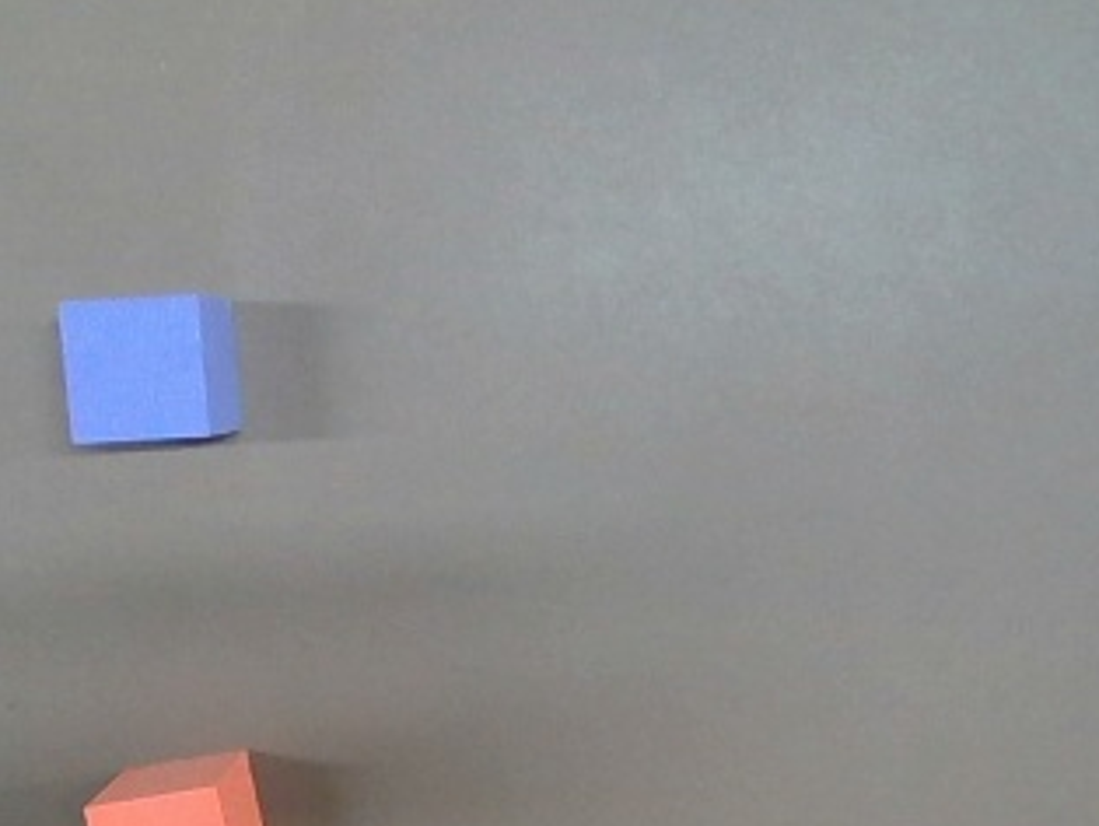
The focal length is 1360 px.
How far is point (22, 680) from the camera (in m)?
0.654
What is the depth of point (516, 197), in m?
0.607
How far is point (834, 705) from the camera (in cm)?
64.2
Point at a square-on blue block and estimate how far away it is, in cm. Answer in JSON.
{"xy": [145, 358], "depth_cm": 56.4}
